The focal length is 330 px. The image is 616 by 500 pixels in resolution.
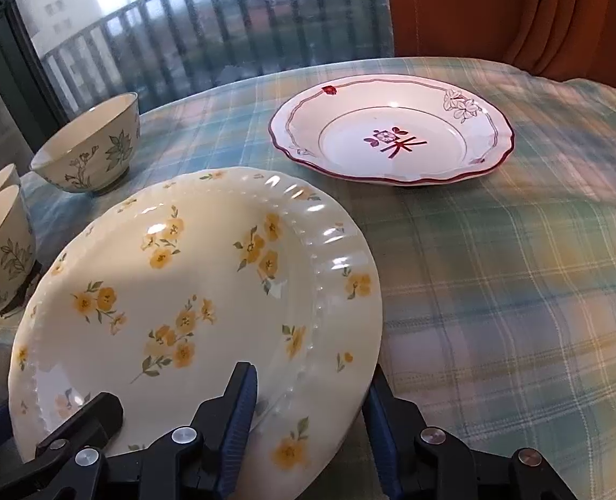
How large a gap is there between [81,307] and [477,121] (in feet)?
0.98

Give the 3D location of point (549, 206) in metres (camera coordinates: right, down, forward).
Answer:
(0.161, -0.035, 0.178)

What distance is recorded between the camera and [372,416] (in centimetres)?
8.7

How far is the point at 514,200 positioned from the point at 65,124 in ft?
2.58

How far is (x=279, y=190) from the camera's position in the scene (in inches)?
6.63

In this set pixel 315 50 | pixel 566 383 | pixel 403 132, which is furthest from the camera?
pixel 315 50

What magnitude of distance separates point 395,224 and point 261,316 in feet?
0.30

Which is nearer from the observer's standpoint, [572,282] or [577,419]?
[577,419]

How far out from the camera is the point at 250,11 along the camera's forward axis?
438 millimetres

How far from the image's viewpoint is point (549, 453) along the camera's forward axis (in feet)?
0.30

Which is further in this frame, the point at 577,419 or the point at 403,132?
the point at 403,132

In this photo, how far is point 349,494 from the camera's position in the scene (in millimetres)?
99

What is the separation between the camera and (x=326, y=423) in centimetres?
9.0

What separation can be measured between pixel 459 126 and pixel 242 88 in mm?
252

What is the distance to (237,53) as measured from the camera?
0.50 meters

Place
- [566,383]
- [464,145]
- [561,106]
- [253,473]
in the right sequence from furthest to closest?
1. [561,106]
2. [464,145]
3. [566,383]
4. [253,473]

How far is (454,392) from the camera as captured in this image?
11.8cm

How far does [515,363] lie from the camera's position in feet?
0.40

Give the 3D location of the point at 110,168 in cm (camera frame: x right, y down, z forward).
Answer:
(-17.5, -7.7, 25.2)

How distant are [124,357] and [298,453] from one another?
11.3cm

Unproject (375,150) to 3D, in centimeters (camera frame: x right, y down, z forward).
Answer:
(4.9, -7.4, 23.3)

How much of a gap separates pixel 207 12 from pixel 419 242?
1.727 ft
